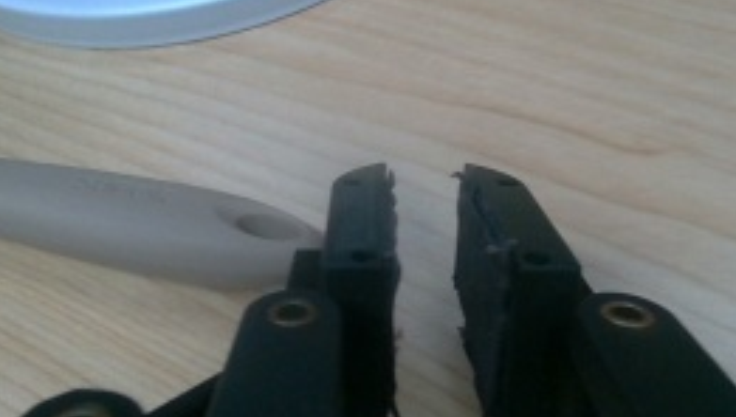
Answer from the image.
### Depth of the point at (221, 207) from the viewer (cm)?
13.1 cm

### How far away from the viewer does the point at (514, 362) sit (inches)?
3.1 in

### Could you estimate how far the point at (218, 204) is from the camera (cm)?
13.1 cm

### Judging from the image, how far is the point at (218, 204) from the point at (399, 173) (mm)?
45 mm

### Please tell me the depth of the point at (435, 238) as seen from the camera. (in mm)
140 mm

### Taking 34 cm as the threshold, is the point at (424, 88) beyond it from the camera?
no

